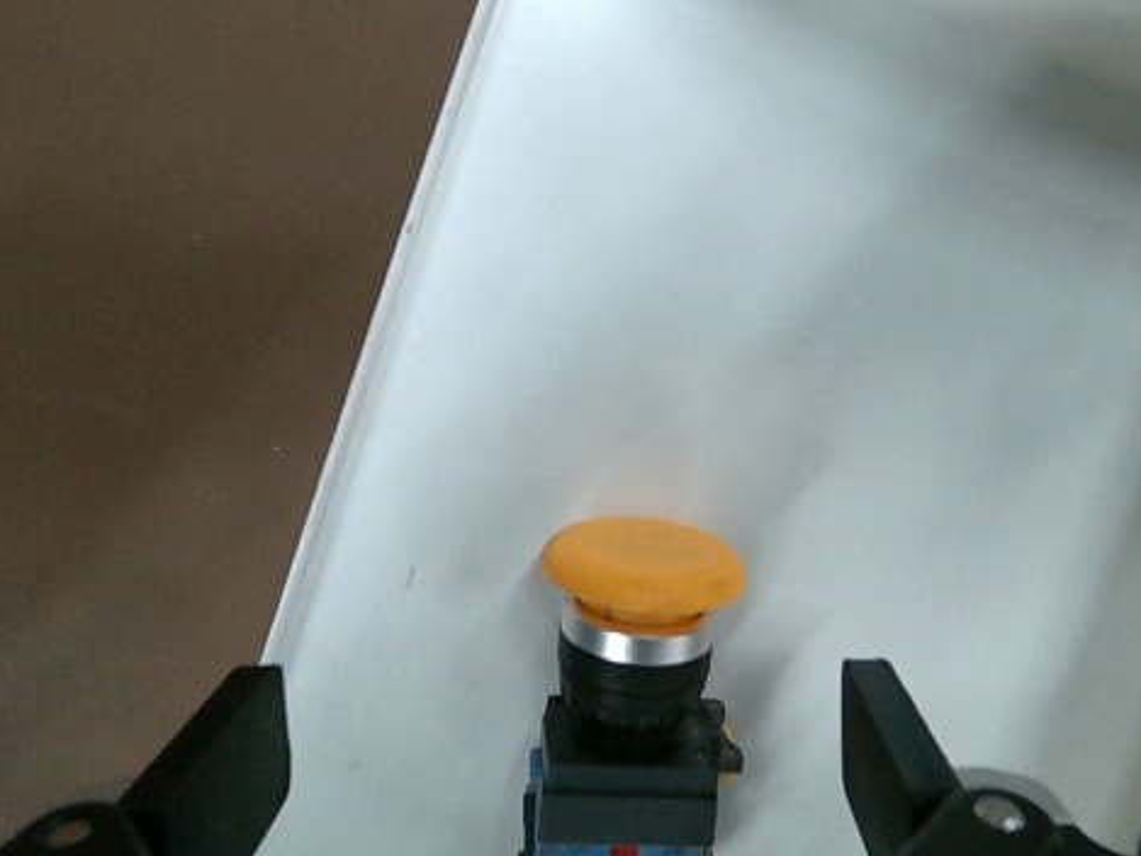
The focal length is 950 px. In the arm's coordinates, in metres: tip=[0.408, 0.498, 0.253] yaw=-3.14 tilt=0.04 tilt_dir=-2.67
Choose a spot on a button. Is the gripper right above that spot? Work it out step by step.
Button: pixel (636, 684)
Where the gripper would land: (565, 658)
Offset right in the picture ≈ 0.013 m
Offset up in the picture ≈ -0.004 m
Picture right, in the arm's axes = (cos(yaw), sin(yaw)) = (cos(-3.14), sin(-3.14)) = (-1.000, -0.002)
Picture up, in the arm's axes = (-sin(yaw), cos(yaw)) = (0.002, -1.000)
Move = offset right * picture right + offset up * picture up = 0.013 * (-1.000, -0.002) + (-0.004) * (0.002, -1.000) = (-0.013, 0.004) m
Target = tip + move = (0.408, 0.498) + (-0.013, 0.004) = (0.395, 0.502) m
Length of the move = sqrt((-0.013)^2 + 0.004^2) = 0.014 m
Lined up (within 0.02 m)? 0.014 < 0.02, so yes
